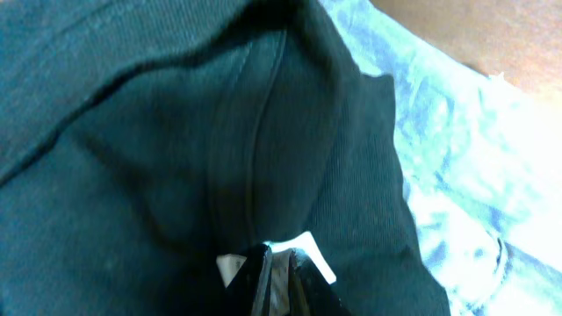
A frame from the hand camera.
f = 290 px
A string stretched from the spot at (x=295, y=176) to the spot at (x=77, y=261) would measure 0.107 m.
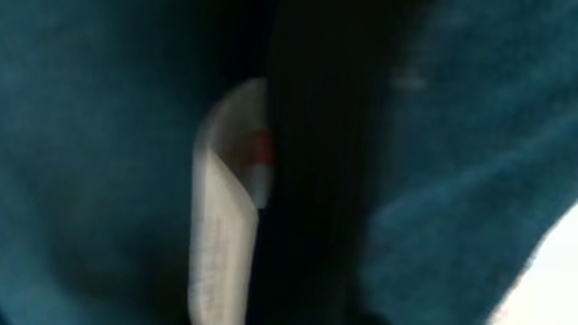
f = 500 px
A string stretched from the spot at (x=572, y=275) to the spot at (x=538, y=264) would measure 0.012 m.
